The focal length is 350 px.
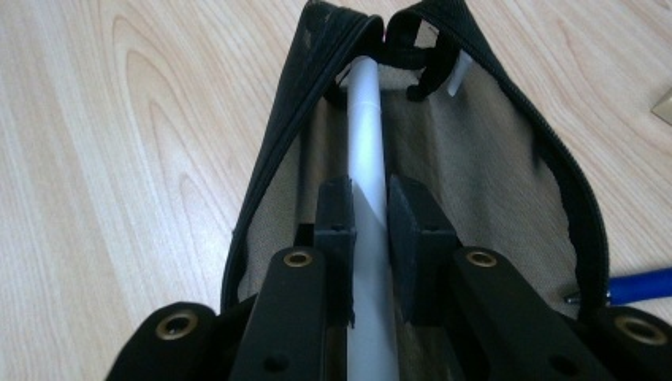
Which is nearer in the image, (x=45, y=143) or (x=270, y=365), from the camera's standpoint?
(x=270, y=365)

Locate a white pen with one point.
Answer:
(366, 126)

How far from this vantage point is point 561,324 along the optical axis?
5.3 centimetres

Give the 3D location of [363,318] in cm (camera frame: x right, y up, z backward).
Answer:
(0.7, -3.1, -8.4)

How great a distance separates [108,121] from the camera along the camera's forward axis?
0.19m

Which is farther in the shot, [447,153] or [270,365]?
[447,153]

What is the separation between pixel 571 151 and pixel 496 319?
0.16 metres

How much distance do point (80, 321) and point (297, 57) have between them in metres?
0.15

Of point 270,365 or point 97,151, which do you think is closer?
point 270,365

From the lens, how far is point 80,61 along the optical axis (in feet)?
0.66

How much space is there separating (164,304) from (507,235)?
16.3 cm

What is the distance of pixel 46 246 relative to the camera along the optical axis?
0.17 metres

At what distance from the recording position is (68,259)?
0.542 ft

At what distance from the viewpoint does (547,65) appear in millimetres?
188

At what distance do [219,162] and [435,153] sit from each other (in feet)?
0.36

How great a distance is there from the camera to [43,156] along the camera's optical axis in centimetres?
18.2

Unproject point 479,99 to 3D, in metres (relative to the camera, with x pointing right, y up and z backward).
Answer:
(0.077, 0.048, -0.183)

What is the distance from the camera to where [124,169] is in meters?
0.18

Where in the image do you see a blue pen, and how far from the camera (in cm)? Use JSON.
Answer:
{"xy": [642, 286], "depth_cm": 14.4}
